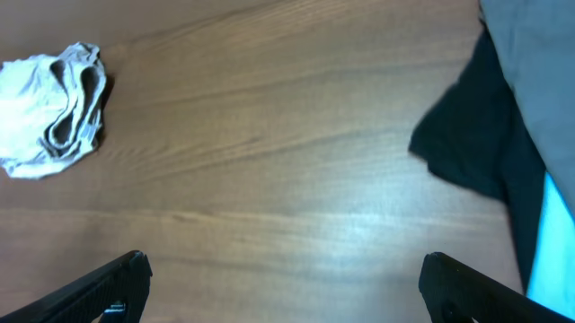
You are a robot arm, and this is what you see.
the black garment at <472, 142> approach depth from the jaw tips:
10 in
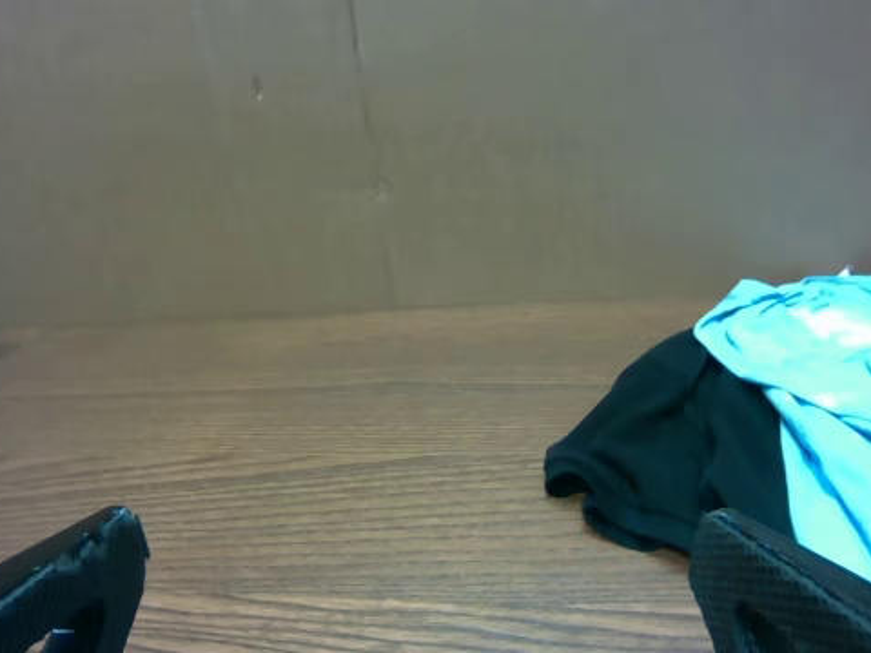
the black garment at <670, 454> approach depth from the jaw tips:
9 in
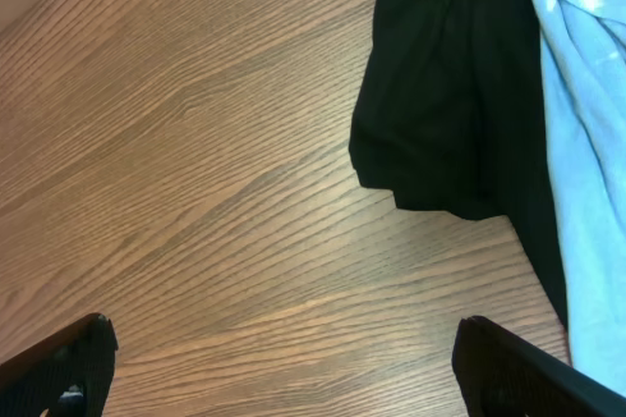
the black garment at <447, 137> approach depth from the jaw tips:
8 in
